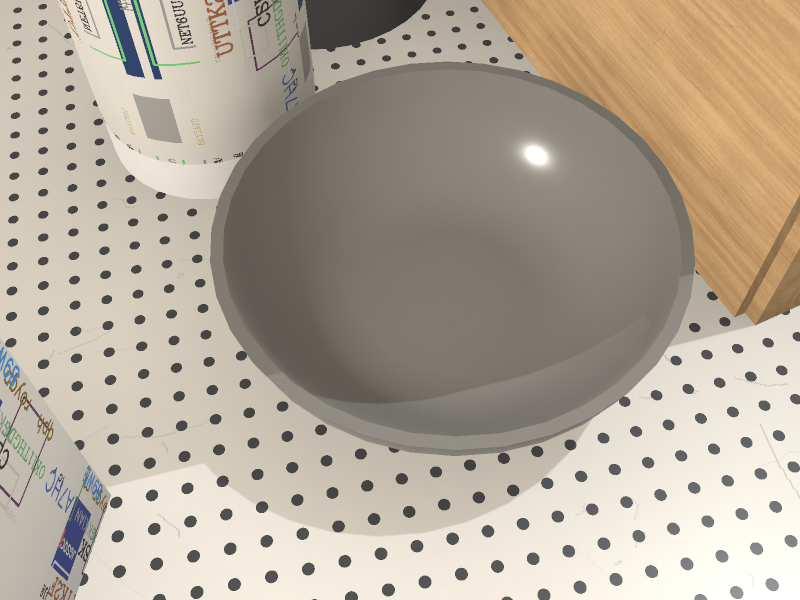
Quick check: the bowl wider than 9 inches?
no
